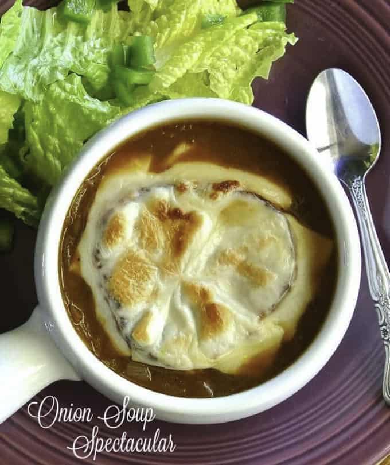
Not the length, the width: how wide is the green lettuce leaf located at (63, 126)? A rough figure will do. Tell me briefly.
It measures about 41 mm.
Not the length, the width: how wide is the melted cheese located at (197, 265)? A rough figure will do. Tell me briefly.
It measures about 91 mm.
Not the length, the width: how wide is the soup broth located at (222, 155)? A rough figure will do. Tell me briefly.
It measures about 105 mm.
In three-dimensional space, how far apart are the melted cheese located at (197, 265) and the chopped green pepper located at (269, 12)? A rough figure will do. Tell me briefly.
Straight line: 130 mm.
